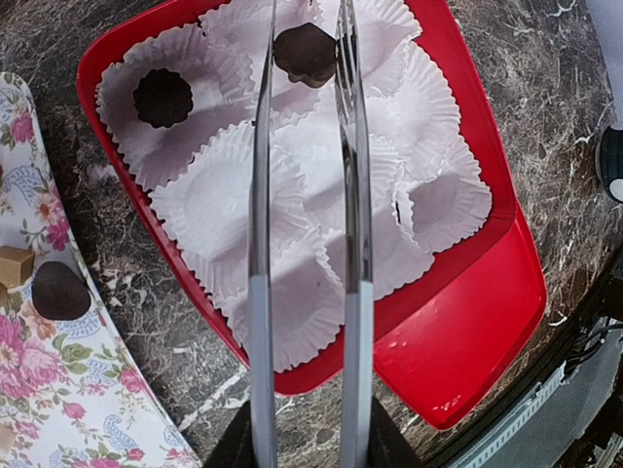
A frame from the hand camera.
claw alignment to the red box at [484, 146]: right 0.108 m / up 0.063 m
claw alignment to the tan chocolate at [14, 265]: left 0.149 m / up 0.022 m
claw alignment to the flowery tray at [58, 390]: left 0.157 m / down 0.066 m
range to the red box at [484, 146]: 0.180 m
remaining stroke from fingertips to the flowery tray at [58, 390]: 0.040 m
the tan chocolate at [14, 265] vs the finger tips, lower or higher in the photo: higher
